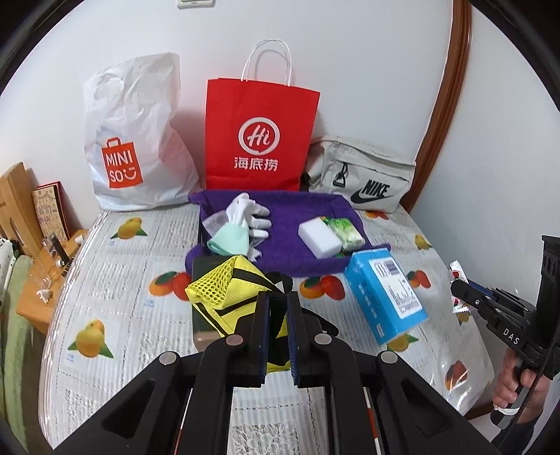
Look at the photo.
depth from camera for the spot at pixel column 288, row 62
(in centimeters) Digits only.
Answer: 39
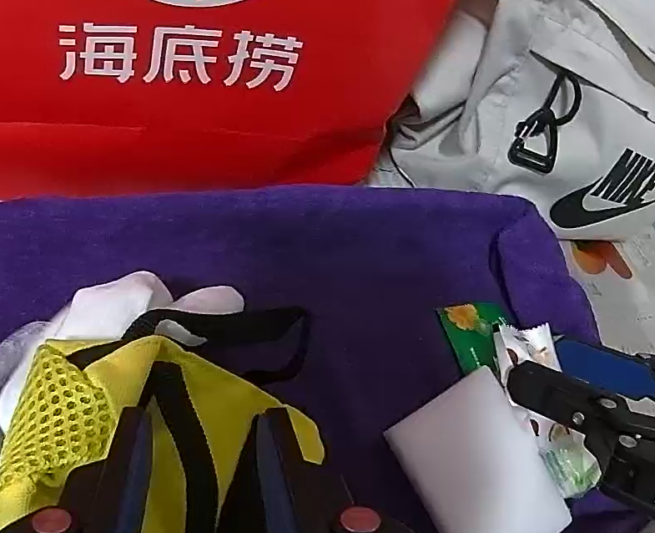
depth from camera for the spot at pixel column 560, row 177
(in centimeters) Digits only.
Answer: 30
